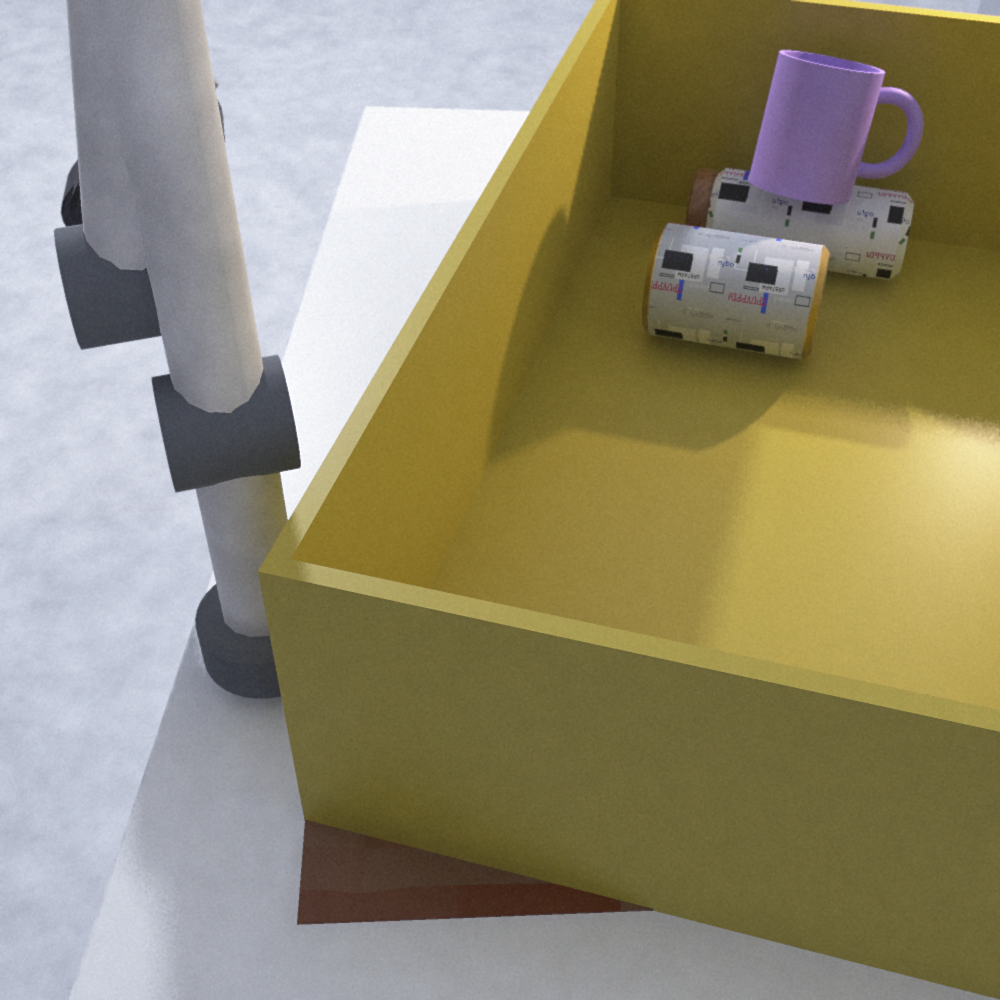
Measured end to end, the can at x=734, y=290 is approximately 11.0 cm.
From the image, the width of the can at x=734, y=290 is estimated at 7.2 cm.
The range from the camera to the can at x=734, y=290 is 86.2 cm.
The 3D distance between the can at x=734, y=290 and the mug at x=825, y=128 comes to 12.0 cm.
